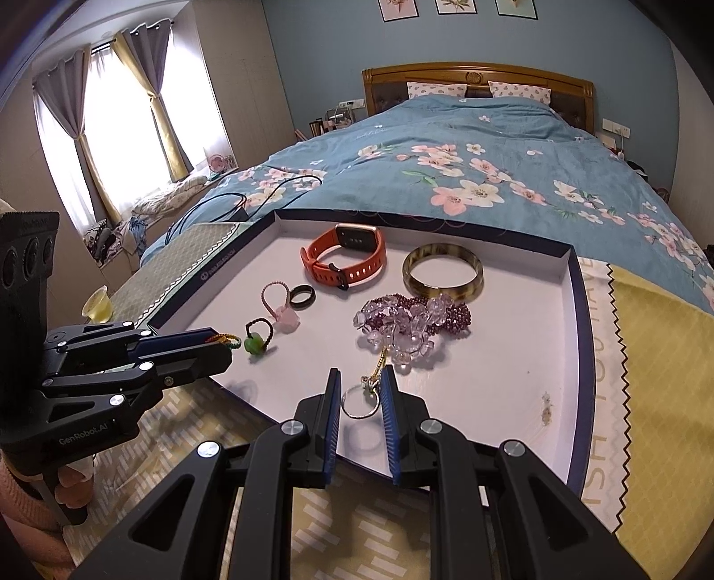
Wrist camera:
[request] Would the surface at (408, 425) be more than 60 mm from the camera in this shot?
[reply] Yep.
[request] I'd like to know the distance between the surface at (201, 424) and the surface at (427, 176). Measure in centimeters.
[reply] Somewhere around 51.8 cm.
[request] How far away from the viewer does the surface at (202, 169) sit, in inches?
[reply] Around 80.1 in.
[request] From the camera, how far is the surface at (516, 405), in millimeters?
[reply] 123 mm, roughly.
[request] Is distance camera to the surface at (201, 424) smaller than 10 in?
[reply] Yep.
